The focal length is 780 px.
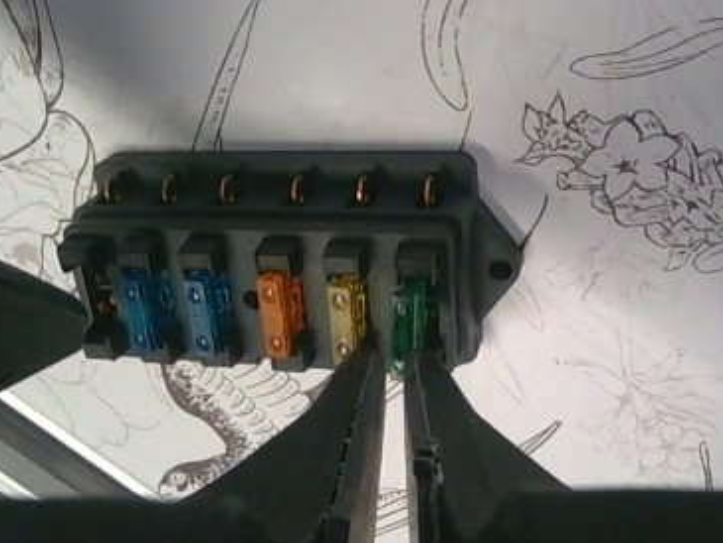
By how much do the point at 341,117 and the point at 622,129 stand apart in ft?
0.208

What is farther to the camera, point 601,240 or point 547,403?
point 547,403

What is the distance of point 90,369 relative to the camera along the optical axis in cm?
23.7

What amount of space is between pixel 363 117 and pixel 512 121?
0.034 metres

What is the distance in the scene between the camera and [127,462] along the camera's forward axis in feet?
0.825

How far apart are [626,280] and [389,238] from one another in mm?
61

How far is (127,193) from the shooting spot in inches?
7.45

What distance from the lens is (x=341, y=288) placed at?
6.32 inches

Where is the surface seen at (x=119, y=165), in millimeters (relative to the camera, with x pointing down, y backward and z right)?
(-26, -193, -59)

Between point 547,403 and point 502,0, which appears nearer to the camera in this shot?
point 502,0

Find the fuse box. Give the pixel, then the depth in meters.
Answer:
(290, 201), 0.175 meters

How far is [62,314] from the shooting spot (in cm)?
16.0

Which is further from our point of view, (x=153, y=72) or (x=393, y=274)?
(x=153, y=72)

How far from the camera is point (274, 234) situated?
16.8cm

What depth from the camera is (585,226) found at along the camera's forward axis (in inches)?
7.00

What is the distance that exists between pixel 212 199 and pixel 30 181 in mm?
64

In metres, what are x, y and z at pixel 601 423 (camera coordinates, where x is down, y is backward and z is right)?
(0.040, -0.200, 0.063)

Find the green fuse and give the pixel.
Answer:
(409,318)

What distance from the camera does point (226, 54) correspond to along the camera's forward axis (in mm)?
182
